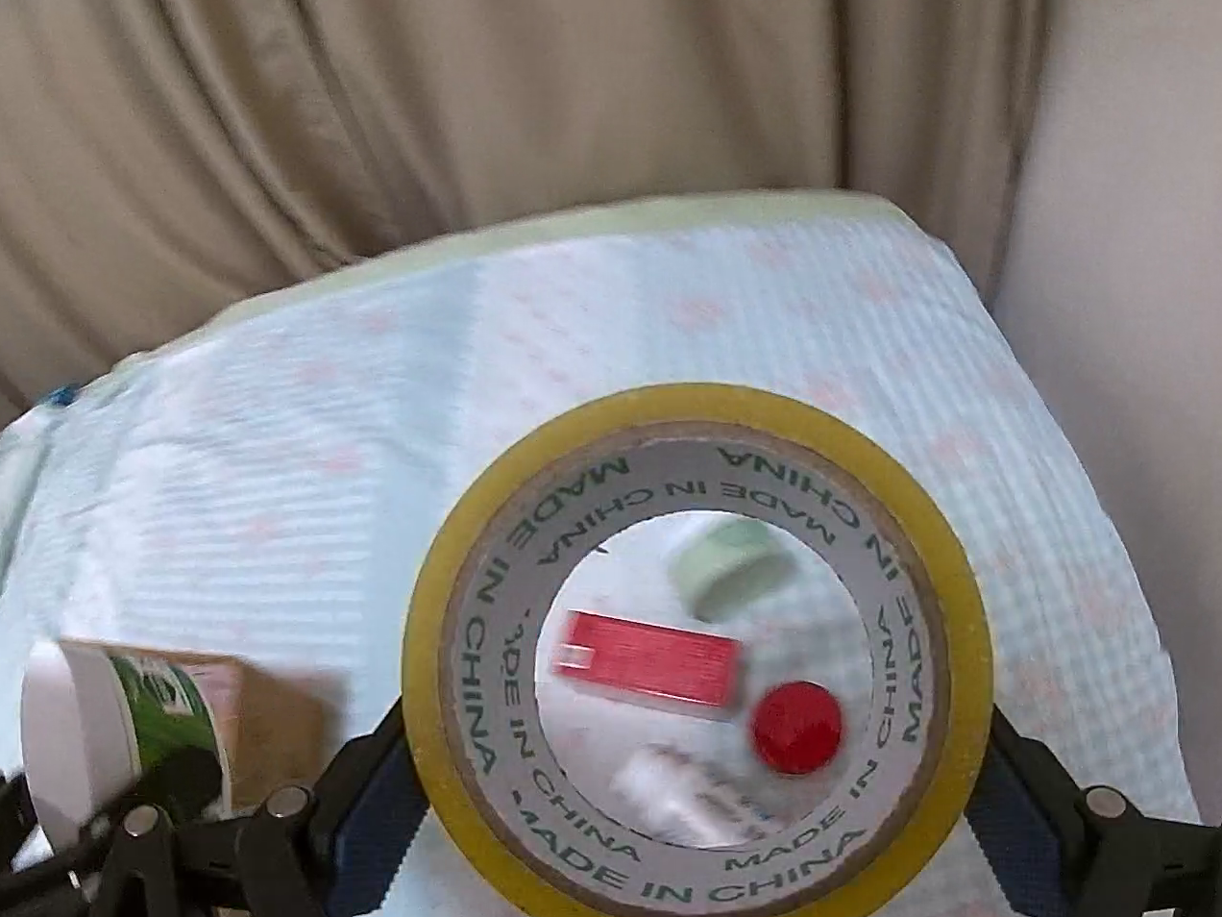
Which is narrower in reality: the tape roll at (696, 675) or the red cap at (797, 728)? the red cap
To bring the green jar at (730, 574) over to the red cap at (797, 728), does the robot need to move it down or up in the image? down
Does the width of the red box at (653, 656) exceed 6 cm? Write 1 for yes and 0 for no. 0
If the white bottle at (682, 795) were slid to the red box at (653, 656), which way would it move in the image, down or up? up
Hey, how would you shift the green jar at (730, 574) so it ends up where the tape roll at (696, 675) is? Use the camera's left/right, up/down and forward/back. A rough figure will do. left by 2 cm, down by 5 cm, back by 3 cm
